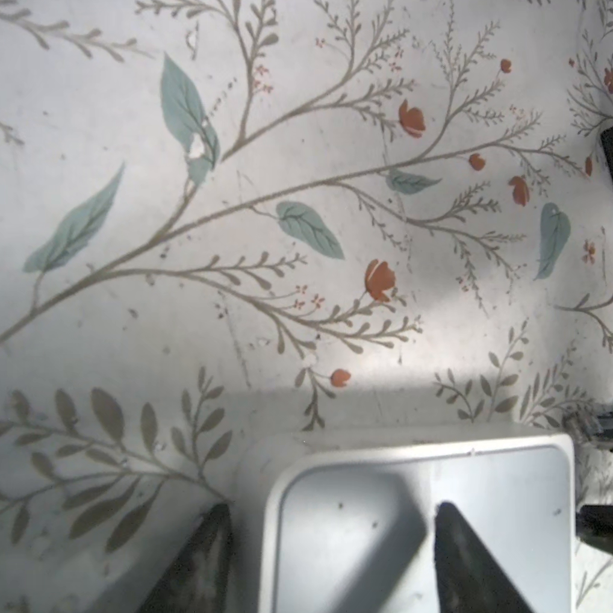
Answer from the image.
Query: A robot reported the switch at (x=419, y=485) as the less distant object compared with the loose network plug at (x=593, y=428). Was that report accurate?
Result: yes
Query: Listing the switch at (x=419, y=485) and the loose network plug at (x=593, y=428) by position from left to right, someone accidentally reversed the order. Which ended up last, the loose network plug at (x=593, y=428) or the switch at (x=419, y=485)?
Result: the switch
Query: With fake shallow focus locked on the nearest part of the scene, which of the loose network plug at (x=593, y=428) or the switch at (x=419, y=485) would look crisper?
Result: the switch
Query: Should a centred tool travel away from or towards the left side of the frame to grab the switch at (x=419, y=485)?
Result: away from
